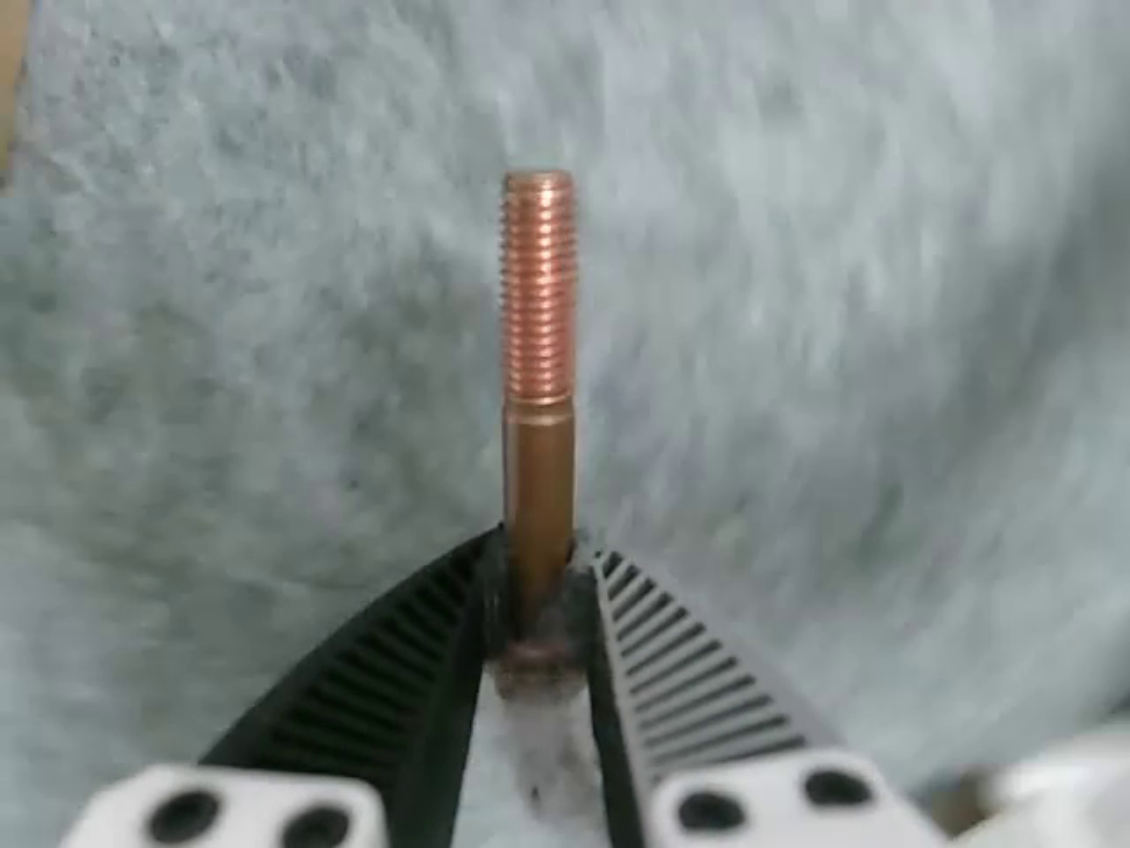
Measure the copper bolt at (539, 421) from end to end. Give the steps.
True size ≈ 6.2 cm
Edges: (539, 172), (539, 615)
Size in the image = 615 − 172 = 443 px
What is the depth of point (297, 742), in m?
0.083
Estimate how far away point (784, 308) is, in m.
0.169
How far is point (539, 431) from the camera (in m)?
0.107
